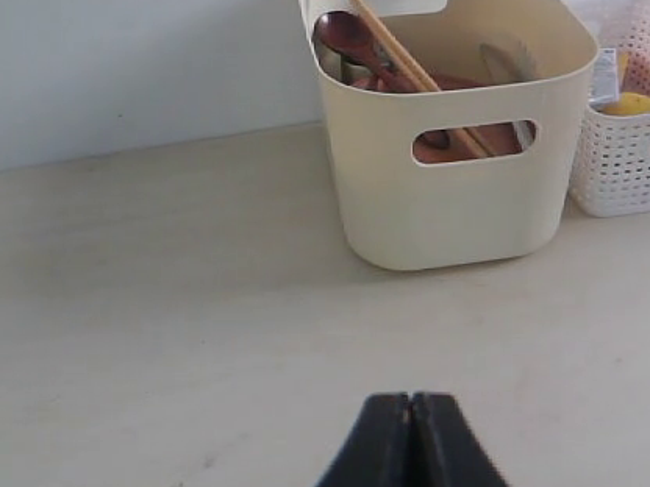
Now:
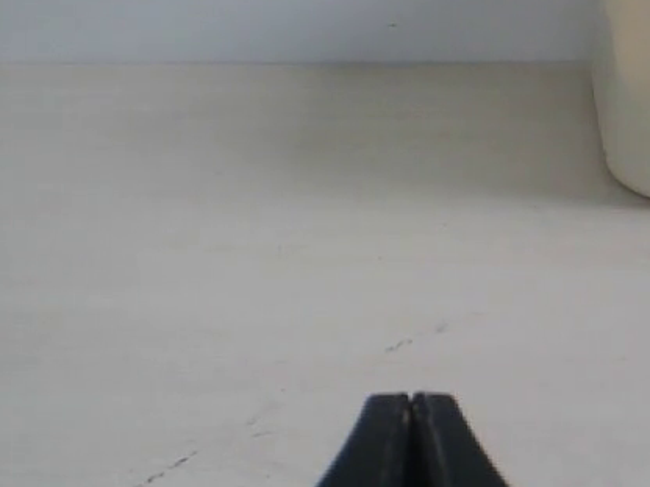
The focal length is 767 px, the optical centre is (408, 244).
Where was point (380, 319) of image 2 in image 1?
[149, 466]
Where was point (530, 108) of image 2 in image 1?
[273, 184]
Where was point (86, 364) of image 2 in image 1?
out of view
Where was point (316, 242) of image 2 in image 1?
[71, 390]
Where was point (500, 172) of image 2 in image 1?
[252, 265]
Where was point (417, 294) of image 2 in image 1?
[184, 427]
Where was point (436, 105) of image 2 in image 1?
[180, 196]
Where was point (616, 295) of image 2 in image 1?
[369, 382]
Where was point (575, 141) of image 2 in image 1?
[319, 215]
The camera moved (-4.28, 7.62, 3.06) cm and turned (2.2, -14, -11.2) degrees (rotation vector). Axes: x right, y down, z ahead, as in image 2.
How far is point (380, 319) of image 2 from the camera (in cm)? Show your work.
In image 1: (149, 466)
Lens distortion: small
With the camera's turn undone = (149, 466) rotated by (-2.2, 14, 11.2) degrees = (304, 450)
Disparity in y = 450 - 319 = 131 px
Pixels from centre = 450 - 244 = 206 px
Depth = (focal length · move down - pixels from centre · move ahead) / disparity = (767 · 7.62 - 206 · 3.06) / 131 = (5844.54 - 630.36) / 131 = 5214.18 / 131 = 39.8 cm
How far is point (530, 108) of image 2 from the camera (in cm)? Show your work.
In image 1: (273, 184)
Lens distortion: small
With the camera's turn undone = (273, 184) rotated by (-2.2, 14, 11.2) degrees = (472, 207)
Disparity in y = 207 - 108 = 99 px
Pixels from centre = 207 - 244 = -37 px
Depth = (focal length · move down - pixels from centre · move ahead) / disparity = (767 · 7.62 - (-37) · 3.06) / 99 = (5844.54 - (-113.22)) / 99 = 5957.76 / 99 = 60.2 cm
